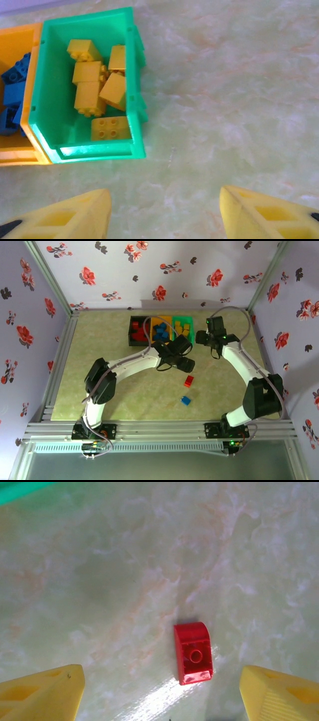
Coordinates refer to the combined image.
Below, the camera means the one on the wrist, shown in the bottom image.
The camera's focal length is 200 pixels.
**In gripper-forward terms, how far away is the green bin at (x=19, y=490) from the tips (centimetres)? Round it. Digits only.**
11

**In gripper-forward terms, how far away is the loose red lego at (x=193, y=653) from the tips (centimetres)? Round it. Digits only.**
8

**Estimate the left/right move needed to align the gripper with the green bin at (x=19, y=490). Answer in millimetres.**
left 117

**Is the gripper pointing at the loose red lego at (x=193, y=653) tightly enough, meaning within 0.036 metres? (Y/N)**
N

